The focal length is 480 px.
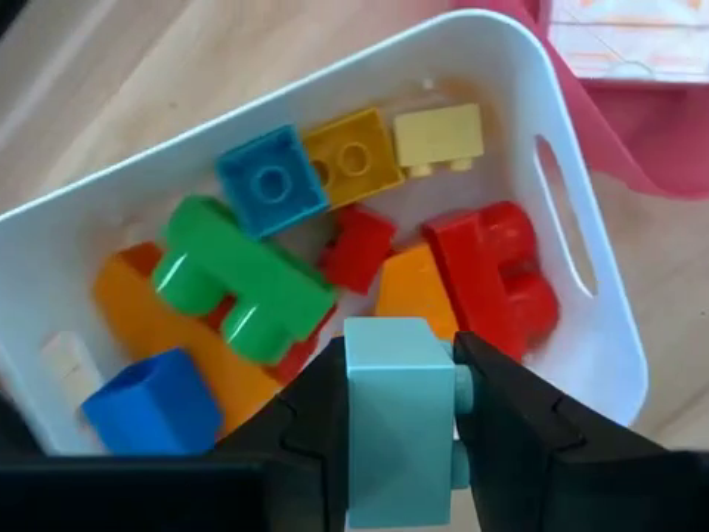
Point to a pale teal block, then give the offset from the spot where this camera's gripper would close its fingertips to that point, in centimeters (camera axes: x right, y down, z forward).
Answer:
(399, 421), offset (-0.3, 0.7, -2.6)

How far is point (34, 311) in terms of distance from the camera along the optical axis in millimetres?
178

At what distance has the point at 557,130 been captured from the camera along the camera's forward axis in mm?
139

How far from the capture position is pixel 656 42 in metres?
0.18

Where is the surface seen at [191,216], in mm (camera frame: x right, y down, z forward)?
(-56, -17, 164)

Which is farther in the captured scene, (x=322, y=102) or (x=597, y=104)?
(x=597, y=104)

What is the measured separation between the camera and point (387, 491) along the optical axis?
85 mm

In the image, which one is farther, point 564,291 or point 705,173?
point 564,291

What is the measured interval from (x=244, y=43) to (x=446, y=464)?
0.20m

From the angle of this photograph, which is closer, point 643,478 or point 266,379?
point 643,478

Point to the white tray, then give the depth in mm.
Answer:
(593, 316), 166 mm

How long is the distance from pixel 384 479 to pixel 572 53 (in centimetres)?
17.3

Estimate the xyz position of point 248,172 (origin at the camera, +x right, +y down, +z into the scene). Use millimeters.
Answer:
(-39, -34, 177)

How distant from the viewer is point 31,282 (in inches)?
7.12

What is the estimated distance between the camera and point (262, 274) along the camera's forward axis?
0.548ft

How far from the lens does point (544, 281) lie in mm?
197

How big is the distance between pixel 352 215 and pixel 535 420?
132 mm

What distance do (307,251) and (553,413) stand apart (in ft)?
0.49

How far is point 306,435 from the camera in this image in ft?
0.21
